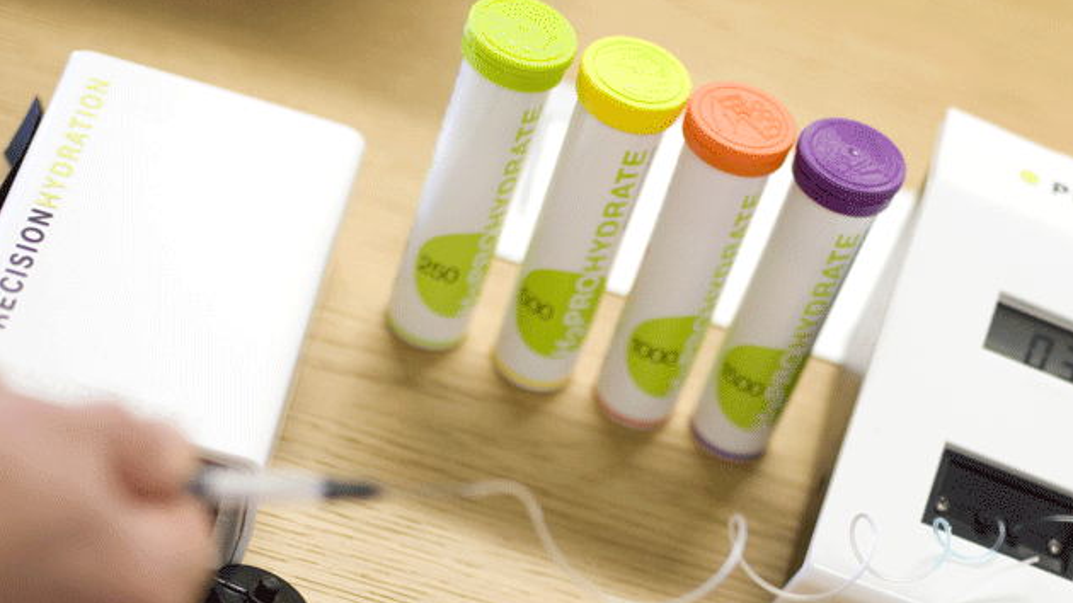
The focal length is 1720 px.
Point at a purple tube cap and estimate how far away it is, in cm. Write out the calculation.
Pixel: (847, 167)
Opposite edges: (797, 145), (901, 188)
Span in pixels = √((901 - 797)² + (188 - 145)²) = 113 px
Physical span ≈ 3.5 cm
Depth = focal length · physical span / span in pixels = 1720 · 3.5 / 113 = 53.3 cm
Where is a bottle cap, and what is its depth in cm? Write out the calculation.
Pixel: (632, 84)
Opposite edges: (579, 63), (683, 104)
Span in pixels = √((683 - 579)² + (104 - 63)²) = 112 px
Physical span ≈ 3.4 cm
Depth = focal length · physical span / span in pixels = 1720 · 3.4 / 112 = 52.2 cm
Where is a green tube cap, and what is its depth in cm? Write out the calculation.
Pixel: (518, 41)
Opposite edges: (467, 26), (571, 58)
Span in pixels = √((571 - 467)² + (58 - 26)²) = 109 px
Physical span ≈ 3.3 cm
Depth = focal length · physical span / span in pixels = 1720 · 3.3 / 109 = 52.1 cm
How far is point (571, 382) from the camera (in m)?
0.614
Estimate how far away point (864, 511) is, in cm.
55.8
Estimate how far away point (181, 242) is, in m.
0.534
